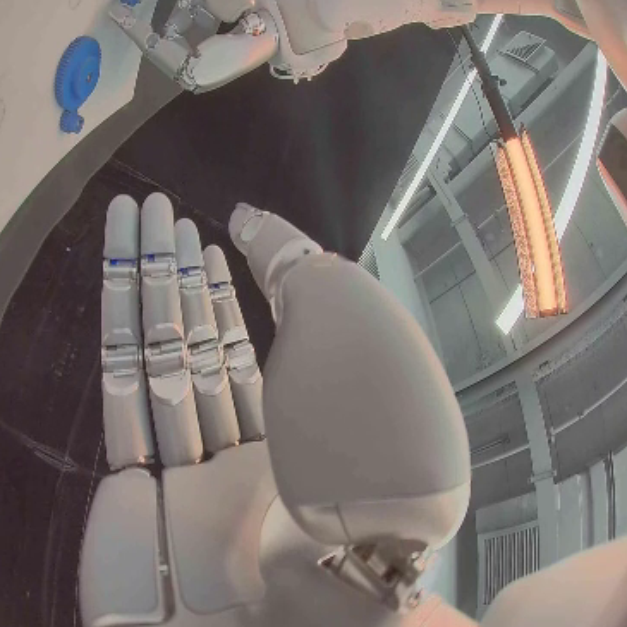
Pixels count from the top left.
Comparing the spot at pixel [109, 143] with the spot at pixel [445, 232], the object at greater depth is the spot at pixel [445, 232].
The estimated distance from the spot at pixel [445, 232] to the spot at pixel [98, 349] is 329 cm.
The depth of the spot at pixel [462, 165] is 251 cm.
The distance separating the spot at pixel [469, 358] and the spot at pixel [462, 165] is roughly 195 cm.
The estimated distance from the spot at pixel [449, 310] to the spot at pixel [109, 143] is 308 cm.
